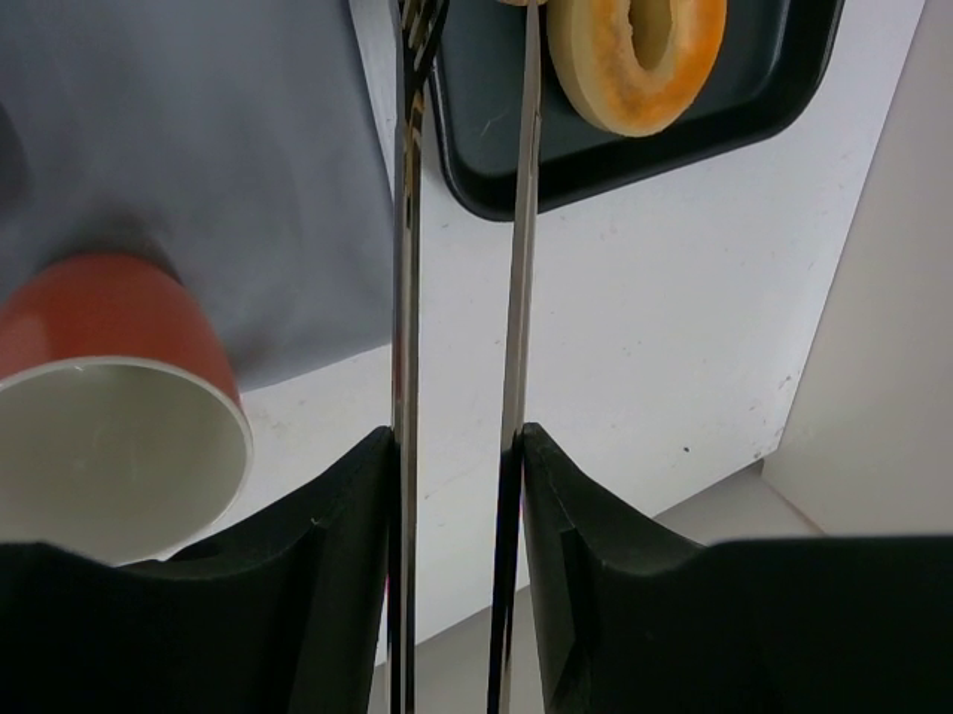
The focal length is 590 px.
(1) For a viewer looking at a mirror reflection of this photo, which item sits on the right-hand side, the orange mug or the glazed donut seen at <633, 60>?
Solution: the orange mug
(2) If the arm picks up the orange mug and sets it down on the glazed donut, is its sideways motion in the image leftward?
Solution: no
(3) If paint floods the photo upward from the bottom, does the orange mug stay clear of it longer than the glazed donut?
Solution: no
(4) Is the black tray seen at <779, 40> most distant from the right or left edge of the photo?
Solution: left
